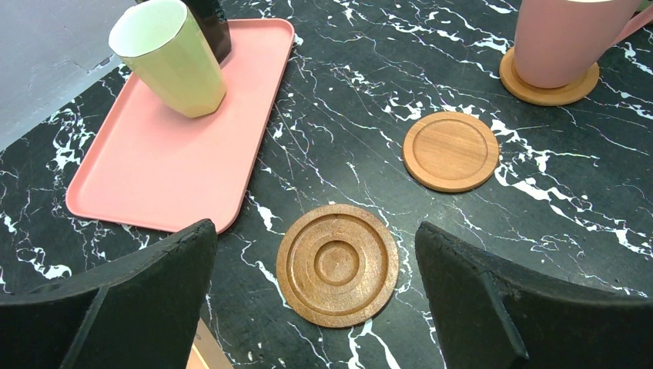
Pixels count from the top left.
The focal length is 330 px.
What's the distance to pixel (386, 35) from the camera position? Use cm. About 41.3 cm.
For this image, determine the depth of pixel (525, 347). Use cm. About 7.2 cm.
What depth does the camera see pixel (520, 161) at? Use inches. About 12.3 in.
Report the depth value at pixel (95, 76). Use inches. About 19.2 in.
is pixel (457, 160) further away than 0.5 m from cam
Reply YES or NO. NO.
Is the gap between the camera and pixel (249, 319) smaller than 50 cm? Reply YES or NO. YES.
